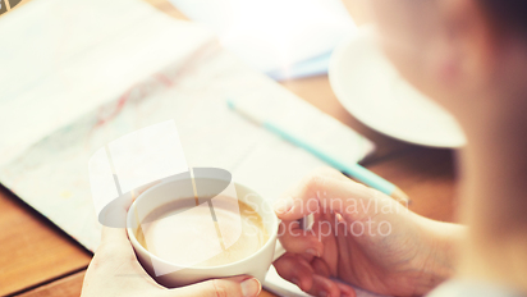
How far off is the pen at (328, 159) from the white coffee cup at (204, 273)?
19.0 cm.
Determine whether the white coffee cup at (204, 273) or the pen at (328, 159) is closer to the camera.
The white coffee cup.
